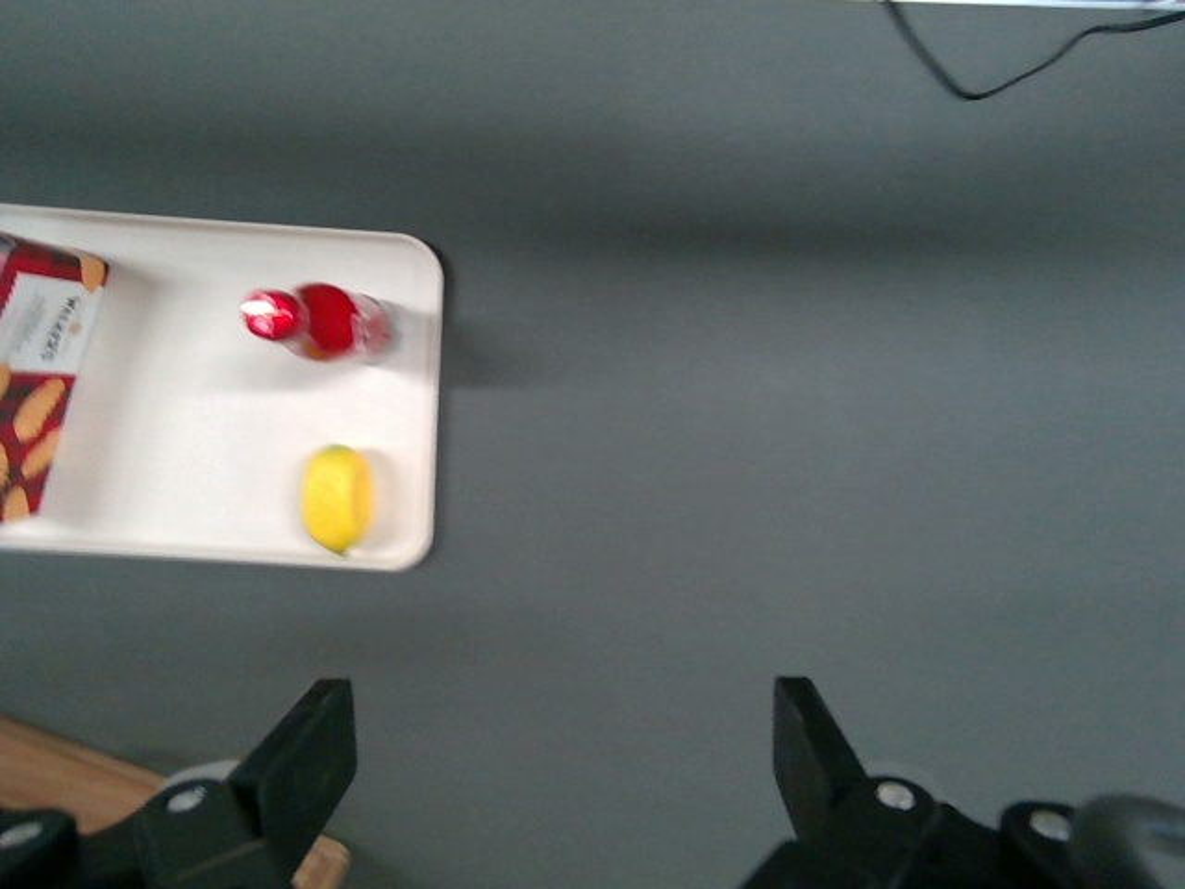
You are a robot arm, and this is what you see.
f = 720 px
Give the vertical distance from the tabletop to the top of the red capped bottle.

14.9 cm.

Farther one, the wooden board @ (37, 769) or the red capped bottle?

The wooden board.

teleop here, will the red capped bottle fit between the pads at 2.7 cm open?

No.

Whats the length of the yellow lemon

8.3 cm.

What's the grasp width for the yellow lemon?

5.0 cm.

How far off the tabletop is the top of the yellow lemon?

4.9 cm.

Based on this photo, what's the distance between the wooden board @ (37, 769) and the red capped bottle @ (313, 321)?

43.8 cm.

